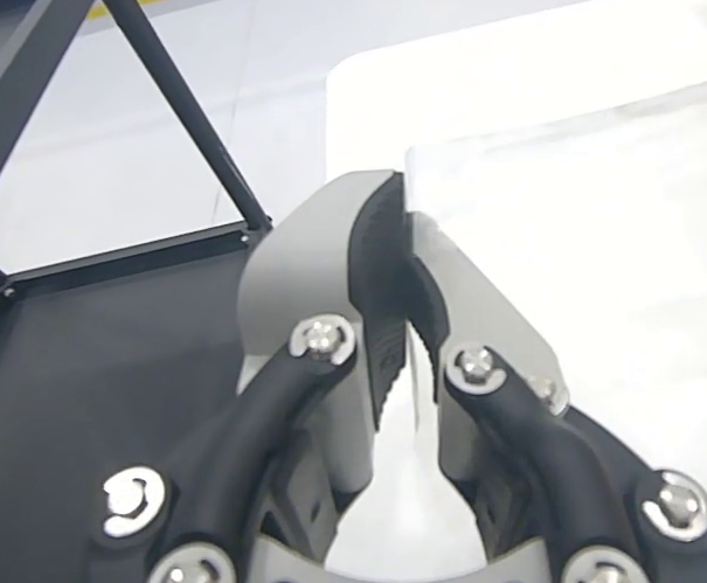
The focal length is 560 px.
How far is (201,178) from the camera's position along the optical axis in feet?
4.711

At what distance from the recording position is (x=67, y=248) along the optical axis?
1.415 metres

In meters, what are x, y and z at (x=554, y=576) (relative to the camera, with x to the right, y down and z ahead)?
(0.022, 0.031, 0.063)

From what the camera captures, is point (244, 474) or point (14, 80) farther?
point (14, 80)

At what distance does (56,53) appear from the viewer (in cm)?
36.2

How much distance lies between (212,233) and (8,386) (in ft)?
0.950

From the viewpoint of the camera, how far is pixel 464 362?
89 millimetres

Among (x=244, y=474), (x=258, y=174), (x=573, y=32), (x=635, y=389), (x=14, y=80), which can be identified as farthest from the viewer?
(x=258, y=174)

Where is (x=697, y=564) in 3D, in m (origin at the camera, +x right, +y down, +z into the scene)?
(0.041, 0.033, 0.066)

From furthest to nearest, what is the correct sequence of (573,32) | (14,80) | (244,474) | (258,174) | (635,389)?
(258,174) > (573,32) > (14,80) > (635,389) > (244,474)

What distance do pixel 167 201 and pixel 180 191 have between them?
0.137 feet

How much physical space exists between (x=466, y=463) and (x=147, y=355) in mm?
603

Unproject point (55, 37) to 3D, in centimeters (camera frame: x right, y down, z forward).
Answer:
(-20.0, -16.9, 36.2)

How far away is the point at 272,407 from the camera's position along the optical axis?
3.35 inches

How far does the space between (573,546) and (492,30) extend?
1.338 feet

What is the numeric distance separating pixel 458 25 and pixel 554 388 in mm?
1697

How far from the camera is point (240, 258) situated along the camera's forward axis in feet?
2.234

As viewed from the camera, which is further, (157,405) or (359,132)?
(157,405)

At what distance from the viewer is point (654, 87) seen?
12.72 inches

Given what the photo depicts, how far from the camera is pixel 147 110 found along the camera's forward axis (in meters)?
1.682

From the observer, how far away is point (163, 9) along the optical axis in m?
2.075

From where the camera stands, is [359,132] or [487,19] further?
[487,19]

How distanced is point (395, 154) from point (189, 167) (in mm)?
1239
